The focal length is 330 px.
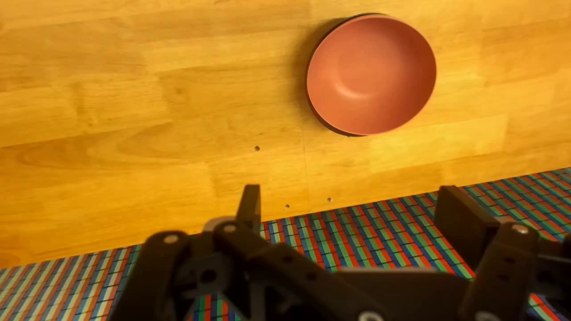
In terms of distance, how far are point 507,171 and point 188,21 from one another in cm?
64.6

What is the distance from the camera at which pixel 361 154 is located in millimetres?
583

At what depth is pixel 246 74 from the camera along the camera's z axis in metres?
0.490

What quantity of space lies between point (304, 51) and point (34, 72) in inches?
14.76

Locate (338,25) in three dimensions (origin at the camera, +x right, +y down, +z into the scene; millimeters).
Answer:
(70, -183, 437)

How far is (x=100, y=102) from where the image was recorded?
47.5cm

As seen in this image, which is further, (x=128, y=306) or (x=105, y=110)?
(x=105, y=110)

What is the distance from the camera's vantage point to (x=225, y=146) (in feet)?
1.755

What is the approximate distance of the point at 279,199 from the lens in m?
0.596

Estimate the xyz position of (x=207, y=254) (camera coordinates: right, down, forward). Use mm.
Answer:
(-26, 31, 110)

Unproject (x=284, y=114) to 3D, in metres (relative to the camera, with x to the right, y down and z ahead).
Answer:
(-0.003, -0.076, 0.527)

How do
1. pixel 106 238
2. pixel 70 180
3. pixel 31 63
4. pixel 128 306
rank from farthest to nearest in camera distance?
1. pixel 106 238
2. pixel 70 180
3. pixel 31 63
4. pixel 128 306

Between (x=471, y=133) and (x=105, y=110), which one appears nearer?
(x=105, y=110)

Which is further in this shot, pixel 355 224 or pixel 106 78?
pixel 355 224

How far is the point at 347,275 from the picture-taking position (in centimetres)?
9.6

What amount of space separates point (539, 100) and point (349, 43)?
38.6cm

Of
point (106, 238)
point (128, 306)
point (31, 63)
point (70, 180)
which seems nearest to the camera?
point (128, 306)

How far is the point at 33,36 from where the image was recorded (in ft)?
1.400

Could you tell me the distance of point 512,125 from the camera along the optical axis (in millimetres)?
606

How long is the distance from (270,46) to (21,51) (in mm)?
330

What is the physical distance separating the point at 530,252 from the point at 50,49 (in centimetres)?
54.3

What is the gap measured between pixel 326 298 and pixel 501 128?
26.14 inches

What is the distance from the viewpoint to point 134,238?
1.922ft
